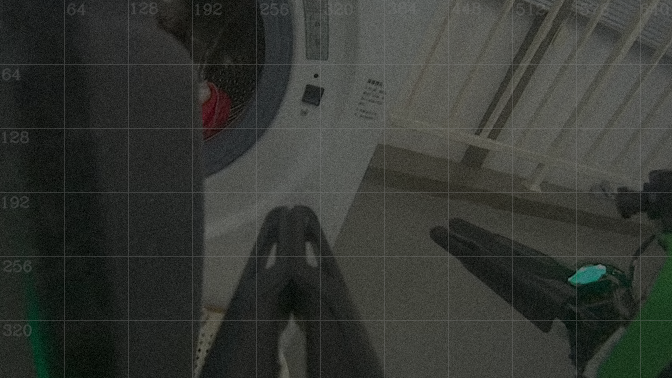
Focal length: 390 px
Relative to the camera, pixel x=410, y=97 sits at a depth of 149 centimetres.
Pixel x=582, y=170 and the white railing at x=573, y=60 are 51 centimetres apart.
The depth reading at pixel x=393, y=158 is 155 centimetres.
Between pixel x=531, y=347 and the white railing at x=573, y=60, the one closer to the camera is pixel x=531, y=347.
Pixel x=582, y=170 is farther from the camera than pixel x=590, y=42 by 28 centimetres.
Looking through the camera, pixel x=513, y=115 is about 158 centimetres away.
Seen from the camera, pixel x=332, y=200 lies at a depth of 50 centimetres.
